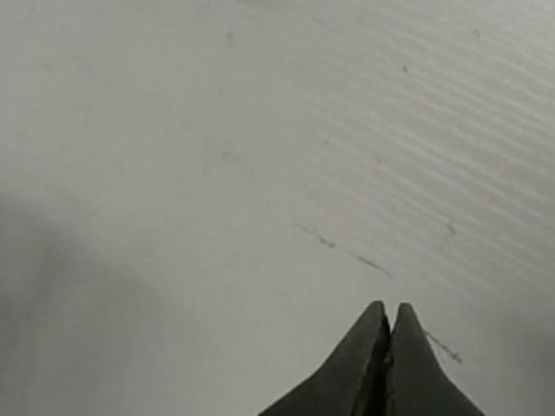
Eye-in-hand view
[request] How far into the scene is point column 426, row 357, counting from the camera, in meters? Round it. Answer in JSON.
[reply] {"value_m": 0.11}
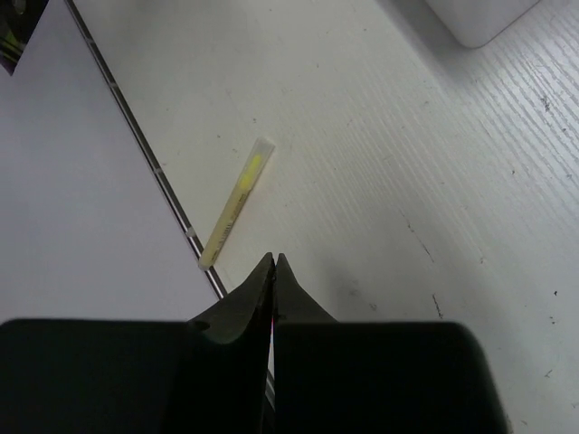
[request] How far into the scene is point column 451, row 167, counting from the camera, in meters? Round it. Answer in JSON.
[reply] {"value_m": 0.20}
